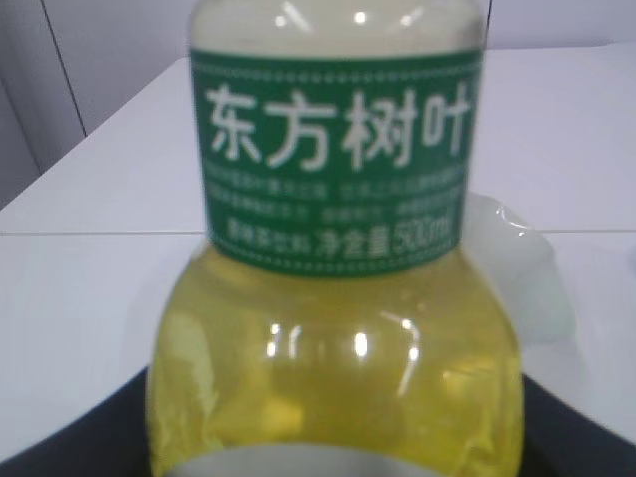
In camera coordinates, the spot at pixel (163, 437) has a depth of 75 millimeters.
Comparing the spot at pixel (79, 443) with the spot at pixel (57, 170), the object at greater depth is the spot at pixel (57, 170).
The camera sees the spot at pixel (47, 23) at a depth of 893 millimeters.
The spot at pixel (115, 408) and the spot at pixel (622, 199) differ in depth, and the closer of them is the spot at pixel (115, 408).
